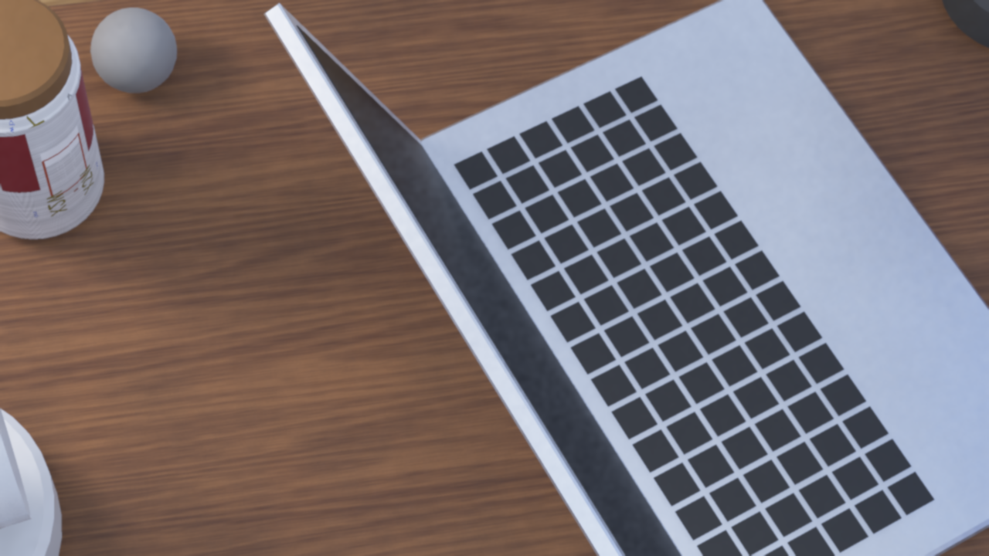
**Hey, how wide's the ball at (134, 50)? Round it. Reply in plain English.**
From the image, the width of the ball at (134, 50) is estimated at 4 centimeters.

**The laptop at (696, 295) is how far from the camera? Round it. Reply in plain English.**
In camera coordinates, the laptop at (696, 295) has a depth of 101 centimeters.

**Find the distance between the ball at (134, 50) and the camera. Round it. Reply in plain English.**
From the lens, the ball at (134, 50) is about 102 centimeters away.

